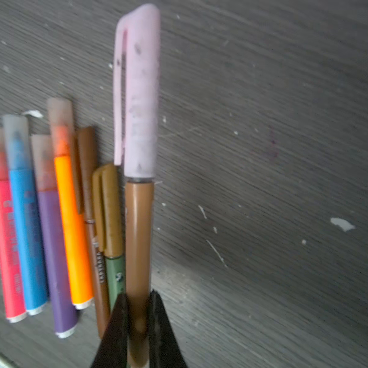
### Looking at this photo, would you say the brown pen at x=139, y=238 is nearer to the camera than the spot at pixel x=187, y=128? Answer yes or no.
Yes.

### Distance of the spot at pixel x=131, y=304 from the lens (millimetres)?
Approximately 80 millimetres.

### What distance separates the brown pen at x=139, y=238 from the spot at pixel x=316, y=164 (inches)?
Approximately 4.6 inches.

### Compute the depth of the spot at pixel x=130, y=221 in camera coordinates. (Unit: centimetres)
Approximately 7.7 centimetres.

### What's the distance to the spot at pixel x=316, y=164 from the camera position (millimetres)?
Approximately 142 millimetres.

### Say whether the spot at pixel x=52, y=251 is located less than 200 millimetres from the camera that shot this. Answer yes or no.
Yes.

